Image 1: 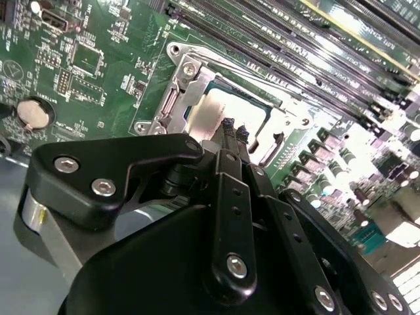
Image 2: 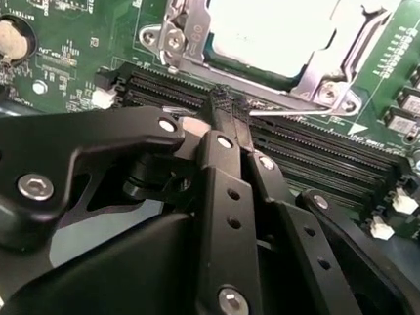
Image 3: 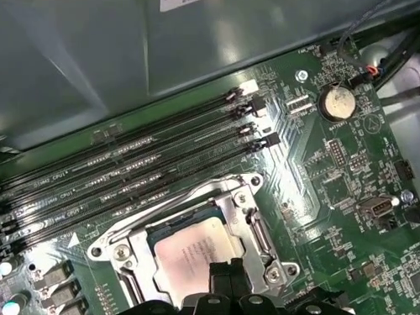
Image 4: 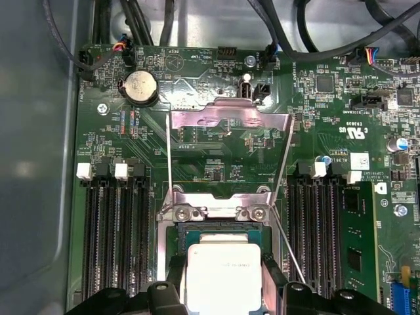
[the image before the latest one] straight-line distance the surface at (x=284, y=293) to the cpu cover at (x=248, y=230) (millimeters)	45
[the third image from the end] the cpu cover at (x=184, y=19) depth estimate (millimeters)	157
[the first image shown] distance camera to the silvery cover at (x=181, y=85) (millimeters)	159
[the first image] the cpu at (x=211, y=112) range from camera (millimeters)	163
